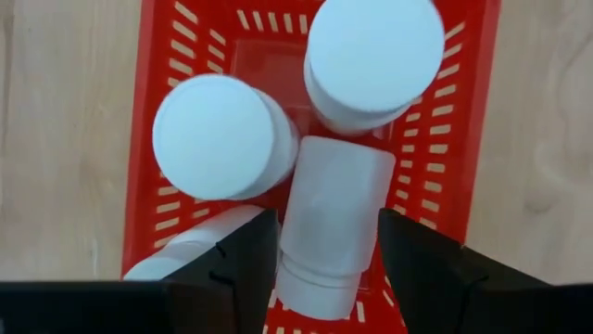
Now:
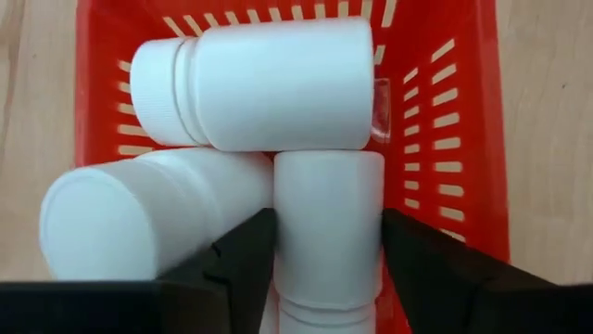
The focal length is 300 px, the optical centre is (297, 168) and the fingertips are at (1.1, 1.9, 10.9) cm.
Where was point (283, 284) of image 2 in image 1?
[287, 242]
